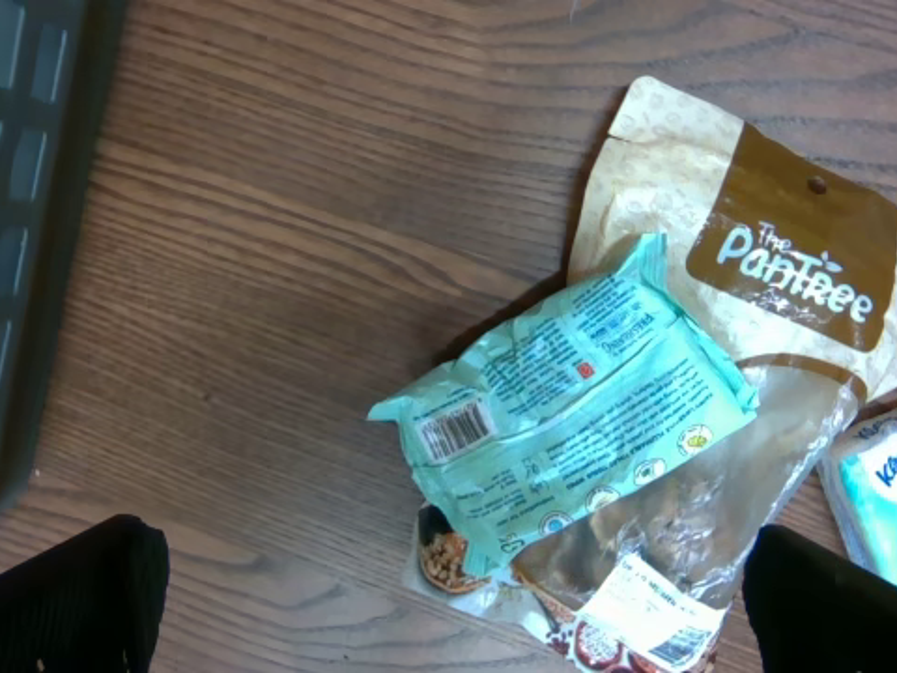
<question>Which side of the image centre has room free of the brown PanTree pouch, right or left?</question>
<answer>left</answer>
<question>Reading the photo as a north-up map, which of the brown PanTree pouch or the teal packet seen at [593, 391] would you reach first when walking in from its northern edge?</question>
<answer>the brown PanTree pouch</answer>
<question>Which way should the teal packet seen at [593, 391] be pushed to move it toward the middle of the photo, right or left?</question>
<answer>left</answer>
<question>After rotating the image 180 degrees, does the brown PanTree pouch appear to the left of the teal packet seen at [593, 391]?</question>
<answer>yes</answer>
